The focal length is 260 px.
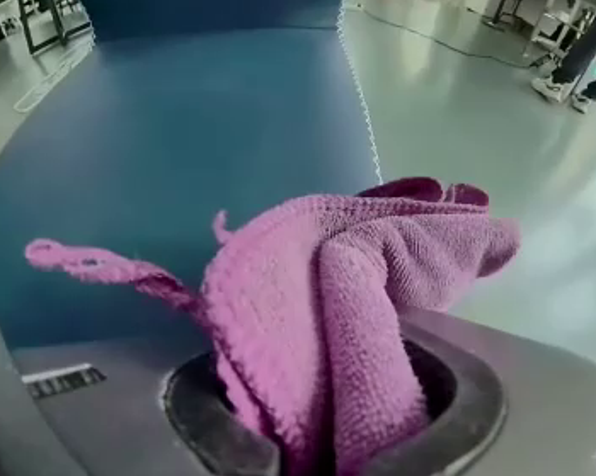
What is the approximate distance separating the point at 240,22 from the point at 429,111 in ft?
2.964

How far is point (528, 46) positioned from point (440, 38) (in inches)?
37.43

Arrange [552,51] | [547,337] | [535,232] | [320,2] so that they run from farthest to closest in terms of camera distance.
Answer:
1. [552,51]
2. [535,232]
3. [547,337]
4. [320,2]

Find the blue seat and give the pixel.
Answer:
(203, 84)

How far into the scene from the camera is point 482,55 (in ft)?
3.862

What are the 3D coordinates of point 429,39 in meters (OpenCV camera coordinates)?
(0.870, -1.315, 1.231)

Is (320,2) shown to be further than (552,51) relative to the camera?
No

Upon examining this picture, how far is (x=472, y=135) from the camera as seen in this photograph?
807mm

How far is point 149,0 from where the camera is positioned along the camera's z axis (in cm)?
22.9

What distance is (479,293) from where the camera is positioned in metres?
0.560

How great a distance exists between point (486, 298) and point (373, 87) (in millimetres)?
906

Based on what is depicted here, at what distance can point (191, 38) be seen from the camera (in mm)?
264

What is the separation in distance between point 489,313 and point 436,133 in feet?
2.149

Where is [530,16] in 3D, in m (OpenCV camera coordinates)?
(2.627, -2.410, 1.436)

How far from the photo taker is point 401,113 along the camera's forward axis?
33.67 inches

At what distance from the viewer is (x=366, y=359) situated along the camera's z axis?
7.0 cm

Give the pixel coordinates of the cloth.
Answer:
(341, 284)

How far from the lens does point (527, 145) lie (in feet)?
2.564

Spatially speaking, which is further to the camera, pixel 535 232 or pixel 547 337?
pixel 535 232
